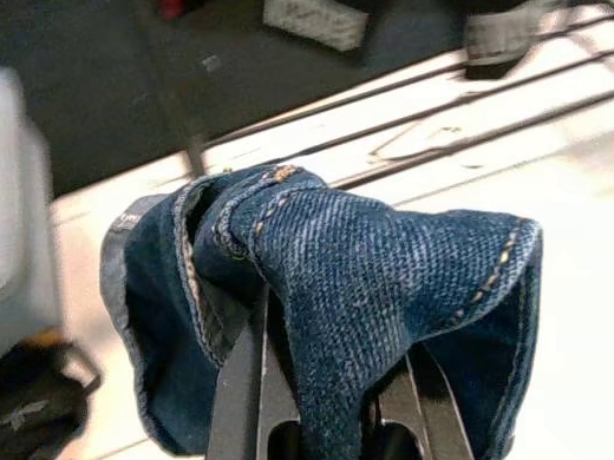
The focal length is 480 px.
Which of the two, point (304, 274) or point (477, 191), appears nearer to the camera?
point (304, 274)

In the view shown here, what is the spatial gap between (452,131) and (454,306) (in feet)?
3.429

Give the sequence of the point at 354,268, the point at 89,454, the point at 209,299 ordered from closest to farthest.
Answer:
the point at 354,268 → the point at 209,299 → the point at 89,454

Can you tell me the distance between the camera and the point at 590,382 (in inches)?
28.95

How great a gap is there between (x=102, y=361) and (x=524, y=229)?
89.6cm

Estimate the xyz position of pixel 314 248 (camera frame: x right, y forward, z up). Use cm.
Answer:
(0.1, 6.9, -0.3)

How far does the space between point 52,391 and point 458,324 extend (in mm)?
878

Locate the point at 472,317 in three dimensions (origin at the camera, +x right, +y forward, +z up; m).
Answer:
(0.022, 0.065, -0.012)

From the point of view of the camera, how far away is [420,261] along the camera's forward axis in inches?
2.54

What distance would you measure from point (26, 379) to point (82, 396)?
0.309 feet

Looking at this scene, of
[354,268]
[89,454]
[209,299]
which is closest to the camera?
[354,268]

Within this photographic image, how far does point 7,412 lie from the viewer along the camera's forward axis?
0.748m

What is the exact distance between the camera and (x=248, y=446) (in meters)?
0.061

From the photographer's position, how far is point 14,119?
0.821 meters

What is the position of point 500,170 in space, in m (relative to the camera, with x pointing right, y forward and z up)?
(0.383, 0.968, 0.119)

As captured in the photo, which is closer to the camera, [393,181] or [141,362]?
[141,362]

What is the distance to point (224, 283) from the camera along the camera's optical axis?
0.110 meters

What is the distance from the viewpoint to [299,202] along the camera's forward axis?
7.5 cm

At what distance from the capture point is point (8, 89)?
2.718ft

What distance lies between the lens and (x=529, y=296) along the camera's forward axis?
0.078 m

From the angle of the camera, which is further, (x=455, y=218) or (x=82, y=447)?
(x=82, y=447)

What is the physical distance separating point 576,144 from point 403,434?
1.080 m
